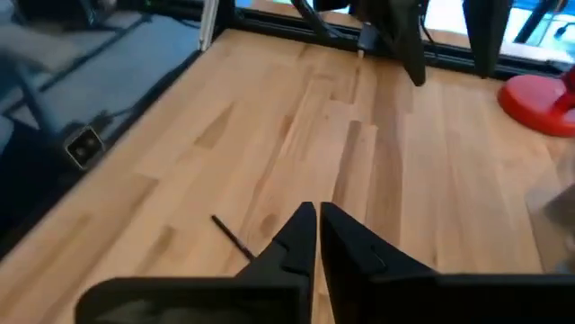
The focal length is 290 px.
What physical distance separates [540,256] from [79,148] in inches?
22.48

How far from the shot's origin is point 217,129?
447 millimetres

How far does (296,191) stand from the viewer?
380 millimetres

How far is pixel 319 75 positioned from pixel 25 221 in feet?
1.581

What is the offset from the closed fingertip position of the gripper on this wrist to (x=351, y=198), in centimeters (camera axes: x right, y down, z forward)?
(6.5, 2.9, 26.8)

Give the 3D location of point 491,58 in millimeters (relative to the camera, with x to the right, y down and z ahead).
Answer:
(132, -69, 192)

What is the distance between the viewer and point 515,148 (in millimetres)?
454

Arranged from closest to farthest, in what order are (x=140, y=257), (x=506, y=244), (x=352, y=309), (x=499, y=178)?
(x=352, y=309) < (x=140, y=257) < (x=506, y=244) < (x=499, y=178)

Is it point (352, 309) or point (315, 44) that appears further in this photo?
point (315, 44)

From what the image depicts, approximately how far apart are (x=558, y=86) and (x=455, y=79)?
16.8cm

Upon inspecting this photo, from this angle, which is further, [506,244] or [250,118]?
[250,118]

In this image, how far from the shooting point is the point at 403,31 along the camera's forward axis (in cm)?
19.6

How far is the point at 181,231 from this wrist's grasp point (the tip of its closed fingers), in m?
0.273

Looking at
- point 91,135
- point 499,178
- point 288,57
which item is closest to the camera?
point 91,135

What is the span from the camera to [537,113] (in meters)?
0.474

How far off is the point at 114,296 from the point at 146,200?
36.3 centimetres

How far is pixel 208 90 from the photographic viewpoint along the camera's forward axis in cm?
50.7

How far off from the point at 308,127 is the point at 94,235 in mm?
314

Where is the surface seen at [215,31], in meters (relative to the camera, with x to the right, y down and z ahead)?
(-0.173, -0.289, 0.643)

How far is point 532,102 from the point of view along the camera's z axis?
0.490m

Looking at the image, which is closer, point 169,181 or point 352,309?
point 352,309

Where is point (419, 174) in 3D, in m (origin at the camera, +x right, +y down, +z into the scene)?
(0.177, 0.018, 0.409)

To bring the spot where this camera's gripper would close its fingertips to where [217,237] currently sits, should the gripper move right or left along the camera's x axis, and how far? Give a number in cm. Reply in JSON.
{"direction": "left", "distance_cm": 9.7}

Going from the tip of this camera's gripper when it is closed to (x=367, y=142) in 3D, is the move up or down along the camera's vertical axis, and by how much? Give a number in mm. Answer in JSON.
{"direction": "up", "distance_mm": 48}

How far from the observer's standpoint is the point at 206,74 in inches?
21.21

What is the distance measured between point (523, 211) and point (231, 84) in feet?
1.581

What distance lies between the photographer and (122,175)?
38.0 centimetres
